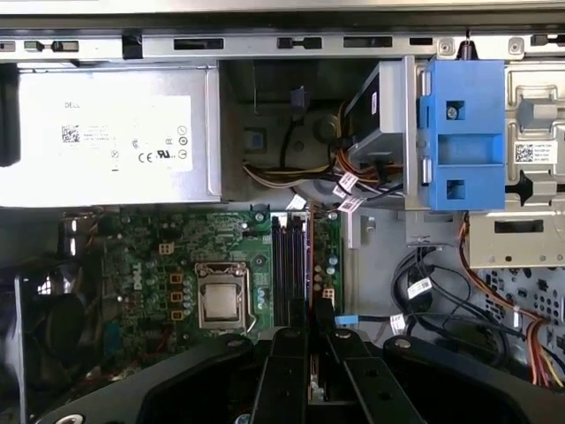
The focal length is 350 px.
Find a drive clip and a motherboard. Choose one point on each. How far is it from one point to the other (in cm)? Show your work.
Drive clip: pixel (460, 132), depth ≈ 18.9 cm
Motherboard: pixel (149, 265), depth ≈ 33.8 cm
Difference in the image plane ≈ 24.5 cm
Depth difference = 33.8 − 18.9 = 14.9 cm
Straight-line distance = √(difference in the image plane² + depth difference²) = √(24.5² + 14.9²) = 28.7 cm
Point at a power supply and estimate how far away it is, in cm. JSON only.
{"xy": [106, 132], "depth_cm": 19.9}
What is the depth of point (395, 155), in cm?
30.4
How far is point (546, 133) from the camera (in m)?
0.199
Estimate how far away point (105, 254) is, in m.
0.344
